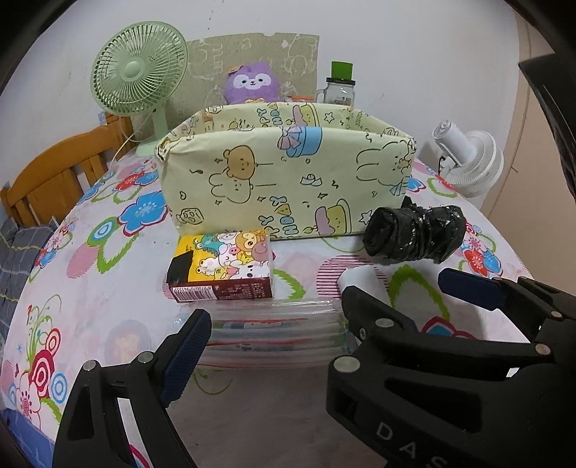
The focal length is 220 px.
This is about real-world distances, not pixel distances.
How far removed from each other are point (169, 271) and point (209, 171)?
75 millimetres

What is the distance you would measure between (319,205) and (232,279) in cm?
8.5

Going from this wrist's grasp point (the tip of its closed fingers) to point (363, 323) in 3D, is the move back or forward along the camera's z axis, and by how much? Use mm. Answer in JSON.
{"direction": "back", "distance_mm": 50}

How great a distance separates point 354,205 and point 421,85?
2.484 feet

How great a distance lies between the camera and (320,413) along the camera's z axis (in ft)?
0.324

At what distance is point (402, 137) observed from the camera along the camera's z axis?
13.6 cm

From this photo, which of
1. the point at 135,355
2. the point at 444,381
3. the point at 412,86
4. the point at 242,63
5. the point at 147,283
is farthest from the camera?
the point at 412,86

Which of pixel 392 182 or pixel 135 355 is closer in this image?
pixel 135 355

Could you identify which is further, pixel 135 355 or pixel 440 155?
pixel 440 155

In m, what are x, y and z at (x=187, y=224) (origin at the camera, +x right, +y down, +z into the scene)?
(-0.081, -0.021, 0.161)

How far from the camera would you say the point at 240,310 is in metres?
0.143

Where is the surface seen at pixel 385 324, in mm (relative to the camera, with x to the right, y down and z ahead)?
(33, 25, 69)

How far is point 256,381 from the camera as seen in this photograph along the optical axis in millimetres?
112

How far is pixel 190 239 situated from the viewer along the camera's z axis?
0.518 feet

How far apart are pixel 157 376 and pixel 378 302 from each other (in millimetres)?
93

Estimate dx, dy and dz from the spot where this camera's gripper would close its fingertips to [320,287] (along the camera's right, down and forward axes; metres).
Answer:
(0.023, -0.008, 0.031)

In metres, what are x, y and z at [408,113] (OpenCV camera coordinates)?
(0.416, -0.487, 0.586)

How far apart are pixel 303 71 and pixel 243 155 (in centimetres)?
57.2

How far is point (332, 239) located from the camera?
0.197 m

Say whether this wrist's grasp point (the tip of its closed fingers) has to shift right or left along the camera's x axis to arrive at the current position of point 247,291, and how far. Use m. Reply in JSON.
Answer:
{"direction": "left", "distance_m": 0.027}

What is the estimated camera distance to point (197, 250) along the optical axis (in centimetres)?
15.1

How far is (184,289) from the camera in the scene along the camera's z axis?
0.445ft

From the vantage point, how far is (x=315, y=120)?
9.64 inches

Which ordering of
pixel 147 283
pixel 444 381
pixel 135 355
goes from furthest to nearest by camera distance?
pixel 147 283 → pixel 135 355 → pixel 444 381

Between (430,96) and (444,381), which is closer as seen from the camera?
(444,381)

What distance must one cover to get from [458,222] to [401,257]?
6.5cm

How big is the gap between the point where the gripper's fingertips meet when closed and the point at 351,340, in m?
0.045
